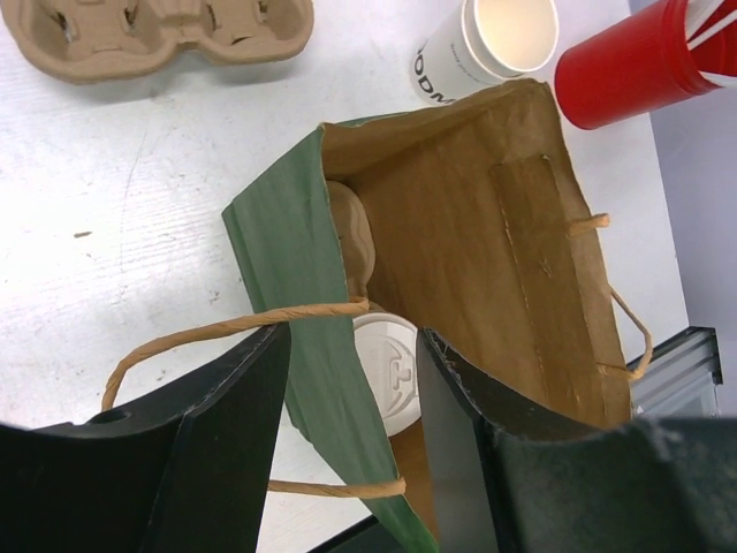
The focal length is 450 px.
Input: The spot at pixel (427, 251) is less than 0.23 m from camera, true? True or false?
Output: False
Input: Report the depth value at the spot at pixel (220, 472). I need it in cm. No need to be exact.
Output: 8
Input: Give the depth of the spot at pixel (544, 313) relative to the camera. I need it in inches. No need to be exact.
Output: 10
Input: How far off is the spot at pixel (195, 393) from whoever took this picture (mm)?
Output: 87
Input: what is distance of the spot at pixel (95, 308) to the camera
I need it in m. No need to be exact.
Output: 0.36
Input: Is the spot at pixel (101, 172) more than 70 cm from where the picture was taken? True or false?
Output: False
